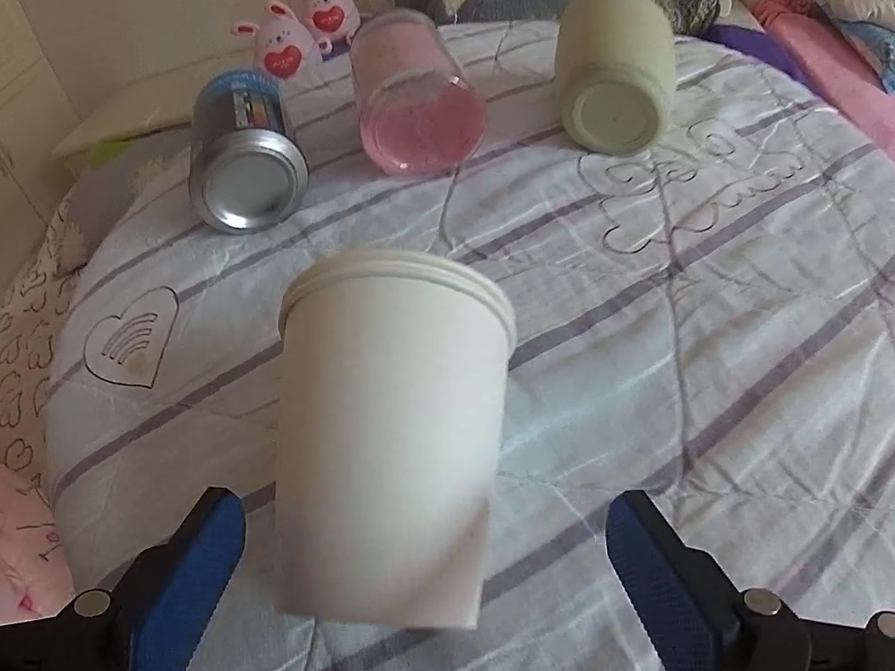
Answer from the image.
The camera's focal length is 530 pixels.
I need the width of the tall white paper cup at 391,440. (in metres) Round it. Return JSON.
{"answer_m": 0.06}
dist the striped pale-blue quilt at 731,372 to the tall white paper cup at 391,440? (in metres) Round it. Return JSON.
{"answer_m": 0.13}
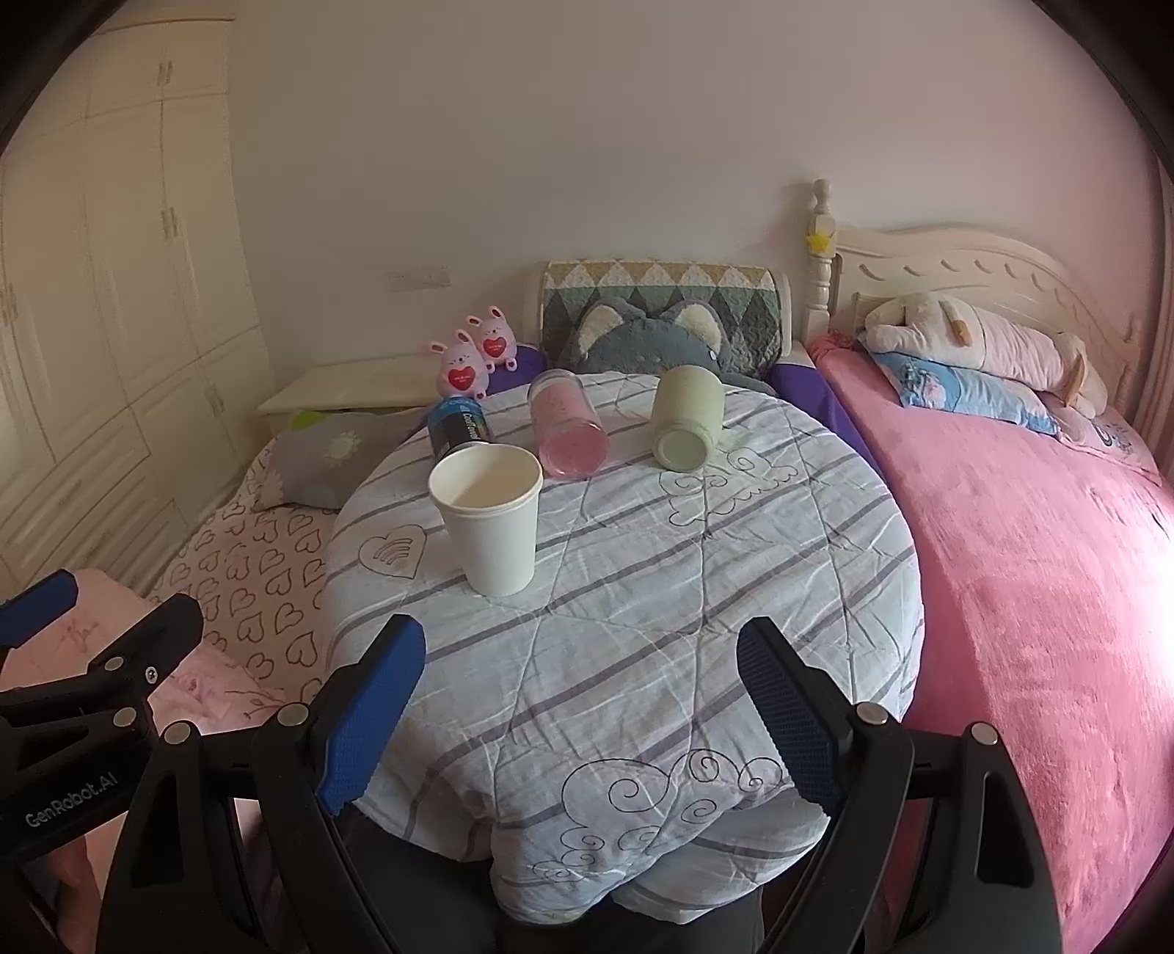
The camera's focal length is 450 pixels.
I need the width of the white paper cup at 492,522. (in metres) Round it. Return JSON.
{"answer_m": 0.06}
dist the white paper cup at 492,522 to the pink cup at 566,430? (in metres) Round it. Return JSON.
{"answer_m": 0.17}
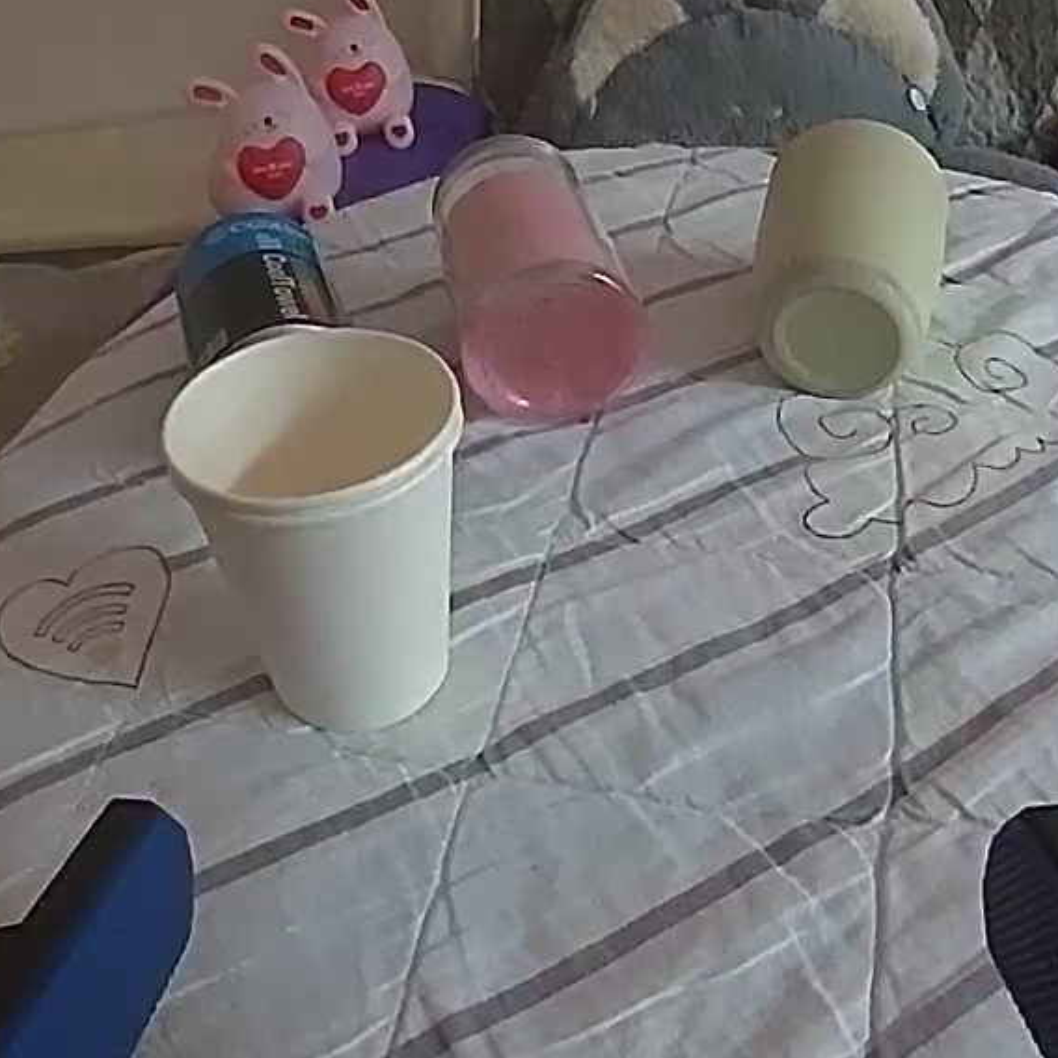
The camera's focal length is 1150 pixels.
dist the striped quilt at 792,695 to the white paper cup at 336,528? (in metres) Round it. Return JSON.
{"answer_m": 0.14}
